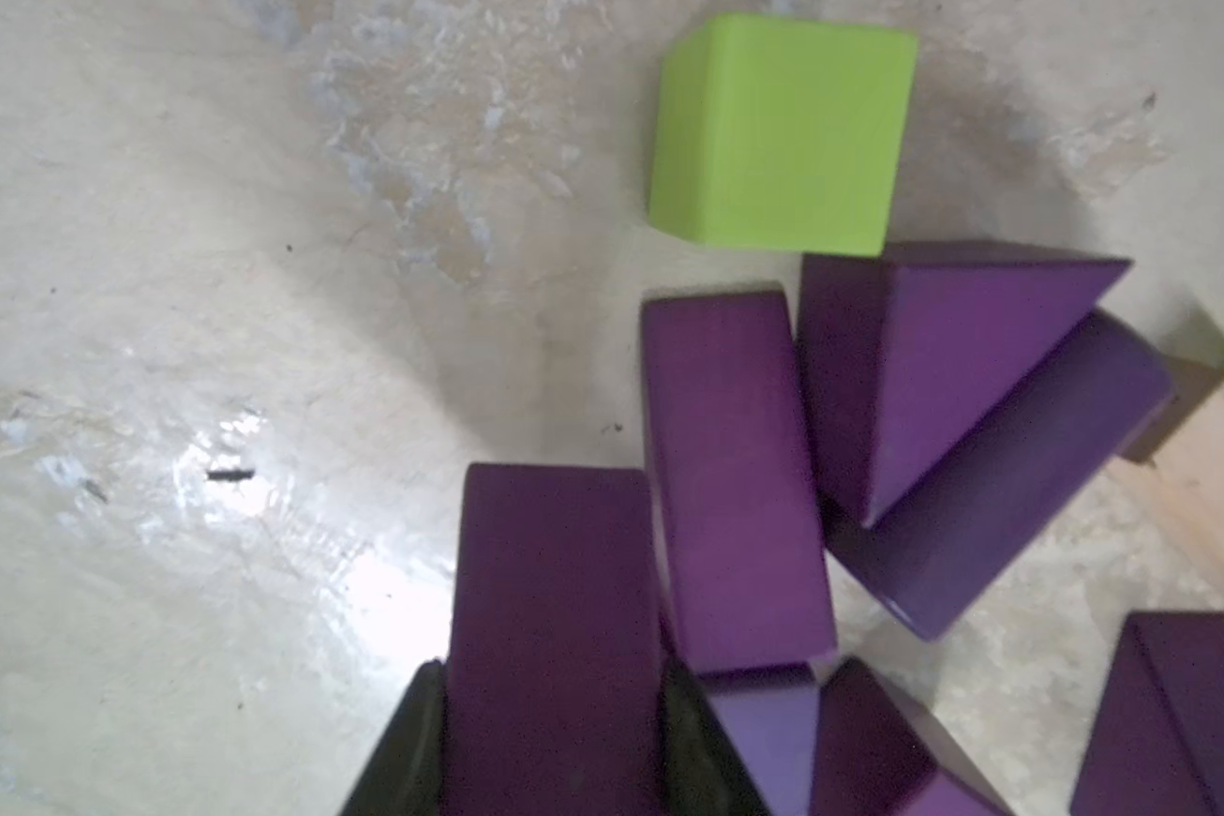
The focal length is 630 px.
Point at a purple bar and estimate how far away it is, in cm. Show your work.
Position in the image: (550, 756)
Edge pixels: (447, 687), (660, 687)
Size in the image = 660 - 447 = 213 px
Actual size ≈ 2.9 cm
Depth = focal length · actual size / size in the image = 630 · 2.9 / 213 = 8.6 cm
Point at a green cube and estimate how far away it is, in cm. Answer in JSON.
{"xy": [782, 96], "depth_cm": 8.8}
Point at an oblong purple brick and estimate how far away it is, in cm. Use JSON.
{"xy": [1068, 415], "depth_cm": 10.4}
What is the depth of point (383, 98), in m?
0.11
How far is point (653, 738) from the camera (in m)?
0.08
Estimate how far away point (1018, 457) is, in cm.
10.5
